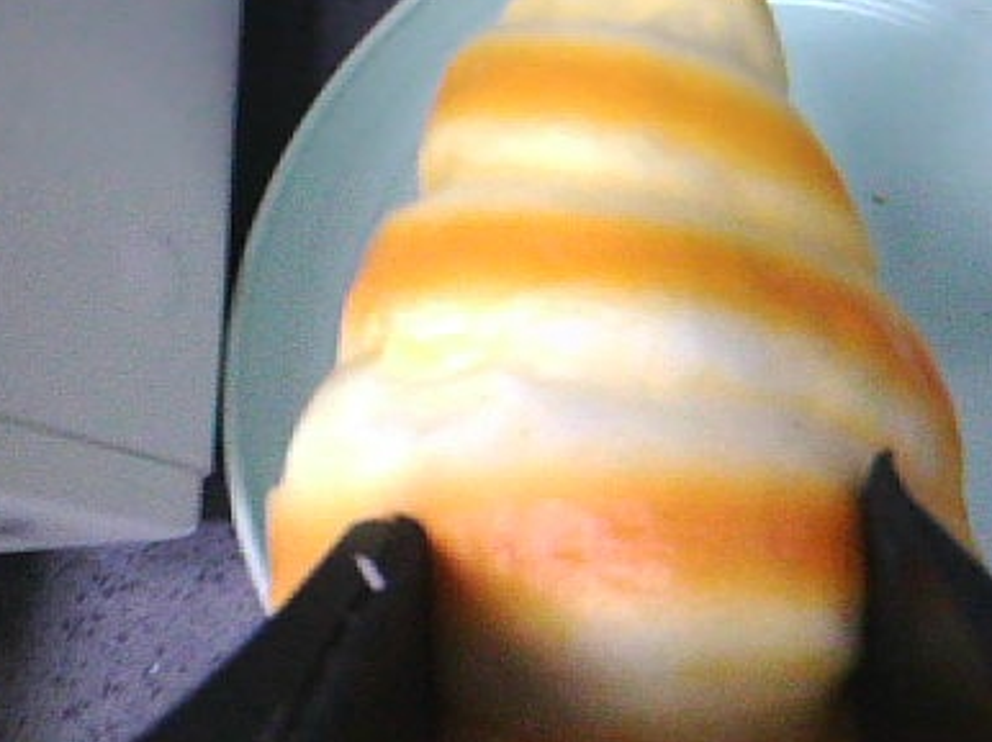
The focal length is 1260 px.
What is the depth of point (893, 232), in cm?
25.1
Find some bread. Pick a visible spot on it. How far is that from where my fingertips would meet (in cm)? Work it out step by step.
Where the fingertips would meet: pixel (647, 609), depth ≈ 11.7 cm
Bread: pixel (630, 368), depth ≈ 9.9 cm
Forward = object depth - fingertip depth = 9.9 - 11.7 = -1.8 cm
Right of the fingertips ≈ -0.2 cm
Down from the fingertips ≈ -2.4 cm
Straight-line distance = sqrt(forward^2 + right^2 + down^2) = sqrt((-1.8)^2 + (-0.2)^2 + (-2.4)^2) = 3.0 cm
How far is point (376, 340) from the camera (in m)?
0.11
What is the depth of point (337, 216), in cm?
27.1
